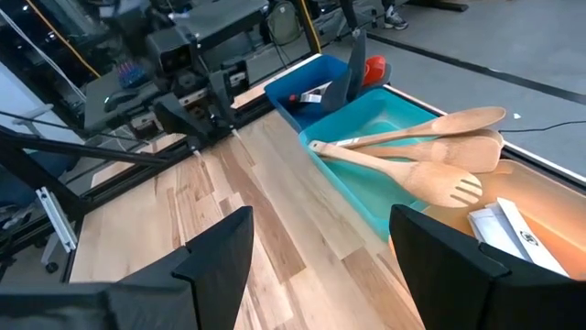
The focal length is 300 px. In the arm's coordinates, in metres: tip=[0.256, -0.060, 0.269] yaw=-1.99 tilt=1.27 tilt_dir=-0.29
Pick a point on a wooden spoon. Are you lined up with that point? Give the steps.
Wooden spoon: at (467, 120)
Going straight down, the gripper lands: below the image
Offset right in the image ~ 0.153 m
Offset up in the image ~ 0.266 m
Image right, in the arm's axes = (cos(yaw), sin(yaw)) = (cos(-1.99), sin(-1.99)) = (-0.407, -0.913)
Image up, in the arm's axes = (-sin(yaw), cos(yaw)) = (0.913, -0.407)
Move = offset right * image right + offset up * image up = 0.153 * (-0.407, -0.913) + 0.266 * (0.913, -0.407) = (0.181, -0.248) m
Goal = tip + move = (0.256, -0.060) + (0.181, -0.248) = (0.437, -0.308) m
Distance to move = sqrt(0.181**2 + (-0.248)**2) = 0.307 m
Lined up (within 0.02 m)? 0.307 >= 0.02, so no
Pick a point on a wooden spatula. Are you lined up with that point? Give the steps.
Wooden spatula: at (438, 182)
Going straight down, the gripper lands: below the image
Offset right in the image ~ 0.087 m
Offset up in the image ~ 0.185 m
Image right, in the arm's axes = (cos(yaw), sin(yaw)) = (cos(-1.99), sin(-1.99)) = (-0.407, -0.913)
Image up, in the arm's axes = (-sin(yaw), cos(yaw)) = (0.913, -0.407)
Move = offset right * image right + offset up * image up = 0.087 * (-0.407, -0.913) + 0.185 * (0.913, -0.407) = (0.133, -0.155) m
Goal = tip + move = (0.256, -0.060) + (0.133, -0.155) = (0.389, -0.215) m
Distance to move = sqrt(0.133**2 + (-0.155)**2) = 0.204 m
Lined up (within 0.02 m)? 0.204 >= 0.02, so no
